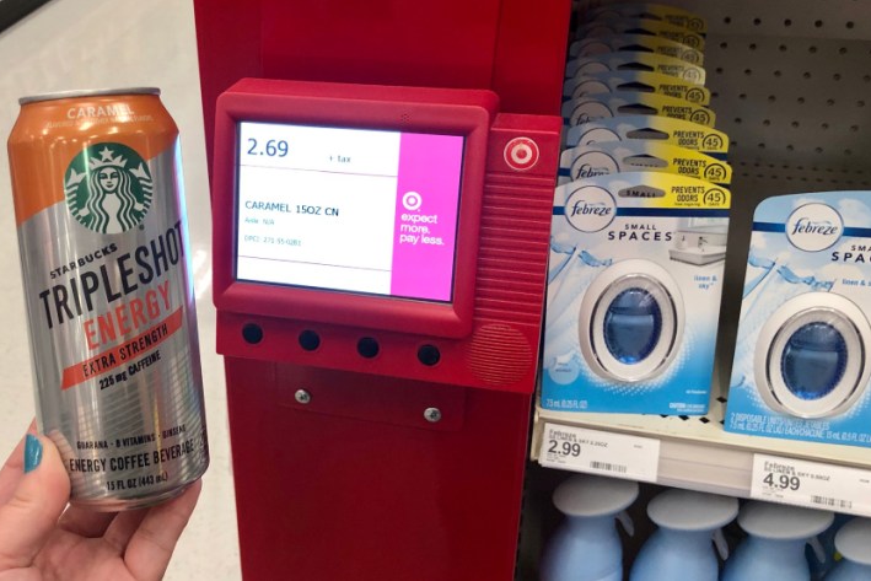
Question: For this image, determine the depth of the can lid.
(A) 58.1 cm
(B) 92.2 cm
Answer: A

Question: Please tell me the depth of the starbucks can at column 108, row 291 as seen from the camera.
(A) 57.0 cm
(B) 39.6 cm
Answer: A

Question: Find the distance between point column 102, row 440 and the starbucks can at column 108, row 291.
(A) 2.4 cm
(B) 6.5 cm
(C) 4.0 cm
Answer: B

Question: Estimate the camera's range to point column 638, row 186.
(A) 29.7 cm
(B) 64.9 cm
(C) 13.6 cm
Answer: B

Question: what depth is point column 102, row 440 at
(A) 13.9 cm
(B) 119.0 cm
(C) 58.2 cm
(D) 28.4 cm
Answer: C

